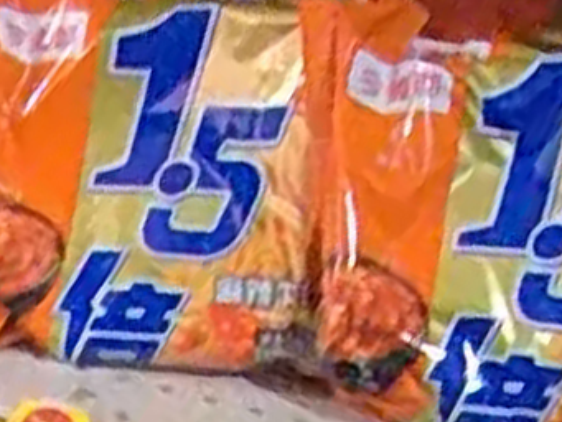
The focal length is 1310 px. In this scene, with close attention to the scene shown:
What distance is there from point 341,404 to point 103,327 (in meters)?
0.10

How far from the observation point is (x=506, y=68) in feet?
1.61

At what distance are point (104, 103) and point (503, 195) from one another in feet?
0.52

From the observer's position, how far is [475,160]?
1.592 feet

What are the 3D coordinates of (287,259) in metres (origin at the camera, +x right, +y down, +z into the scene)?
(0.002, 0.018, 0.493)

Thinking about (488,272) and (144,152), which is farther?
(144,152)

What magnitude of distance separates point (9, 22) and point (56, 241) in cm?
9.3

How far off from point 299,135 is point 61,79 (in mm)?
98

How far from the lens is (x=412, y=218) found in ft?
1.56

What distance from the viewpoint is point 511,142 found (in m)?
0.48

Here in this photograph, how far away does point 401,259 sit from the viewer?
477 millimetres

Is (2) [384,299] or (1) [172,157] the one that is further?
(1) [172,157]

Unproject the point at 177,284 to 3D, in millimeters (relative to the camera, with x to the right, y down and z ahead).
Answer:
(-40, 28, 500)

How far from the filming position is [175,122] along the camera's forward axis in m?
0.53

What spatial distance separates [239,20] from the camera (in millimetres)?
524

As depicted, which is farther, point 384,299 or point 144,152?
point 144,152

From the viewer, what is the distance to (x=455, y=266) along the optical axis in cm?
47.2

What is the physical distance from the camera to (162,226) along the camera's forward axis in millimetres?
509

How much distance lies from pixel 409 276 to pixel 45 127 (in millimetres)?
153

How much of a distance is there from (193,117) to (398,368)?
0.432 feet

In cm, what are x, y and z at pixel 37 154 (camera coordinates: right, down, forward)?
(-9.5, -2.2, 50.9)
